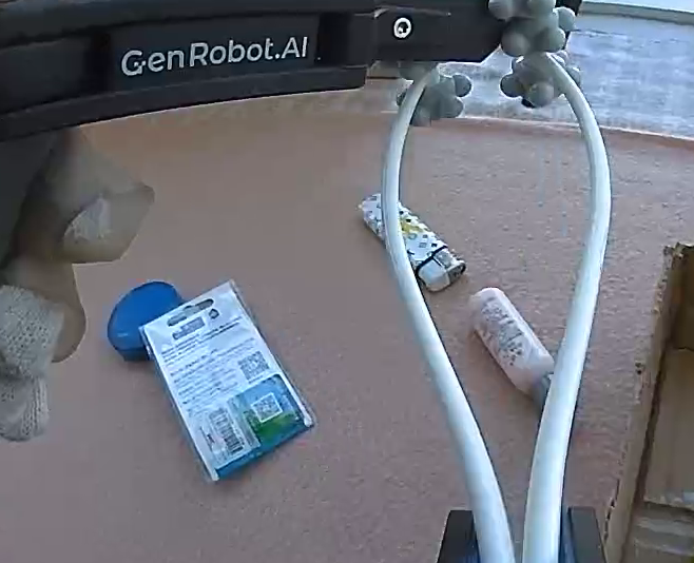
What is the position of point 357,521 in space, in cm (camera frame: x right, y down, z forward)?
(0.1, 10.0, 26.2)

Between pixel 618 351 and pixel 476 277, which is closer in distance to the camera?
pixel 618 351

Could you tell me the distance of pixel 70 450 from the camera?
337 mm

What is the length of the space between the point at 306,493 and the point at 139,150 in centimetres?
36.5

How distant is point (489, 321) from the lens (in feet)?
0.949

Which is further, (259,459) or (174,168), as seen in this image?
(174,168)

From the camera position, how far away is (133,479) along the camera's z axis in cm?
31.1

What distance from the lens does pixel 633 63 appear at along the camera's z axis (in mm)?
440

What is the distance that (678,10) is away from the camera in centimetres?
46.3

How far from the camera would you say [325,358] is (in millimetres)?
325

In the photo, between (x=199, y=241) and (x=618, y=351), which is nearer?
(x=618, y=351)

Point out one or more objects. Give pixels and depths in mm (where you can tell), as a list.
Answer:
- small pink tube (509,335): 279 mm
- white neck massager (581,308)
- card packet (227,377): 319 mm
- pink mat (198,558): 271 mm
- lighter (416,247)

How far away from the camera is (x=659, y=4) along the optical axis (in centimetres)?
47.2

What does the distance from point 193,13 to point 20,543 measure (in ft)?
1.028

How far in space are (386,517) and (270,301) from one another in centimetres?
14.7

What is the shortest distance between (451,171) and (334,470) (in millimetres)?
202

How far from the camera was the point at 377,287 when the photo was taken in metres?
0.346

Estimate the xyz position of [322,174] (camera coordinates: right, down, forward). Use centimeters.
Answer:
(-1.8, -7.0, 42.9)
